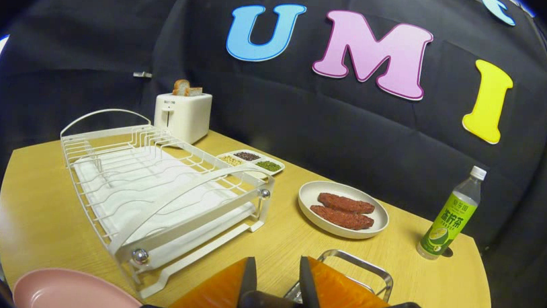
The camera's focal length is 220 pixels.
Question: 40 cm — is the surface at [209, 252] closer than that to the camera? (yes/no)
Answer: yes

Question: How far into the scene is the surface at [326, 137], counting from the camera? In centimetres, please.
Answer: 65.2 cm

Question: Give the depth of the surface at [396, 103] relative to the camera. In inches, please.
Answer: 21.4 in

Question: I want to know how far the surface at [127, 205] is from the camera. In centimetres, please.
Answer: 29.9 cm

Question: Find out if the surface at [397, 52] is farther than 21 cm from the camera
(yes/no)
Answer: yes

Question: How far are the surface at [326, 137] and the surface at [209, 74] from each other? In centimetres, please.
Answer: 54.8 cm

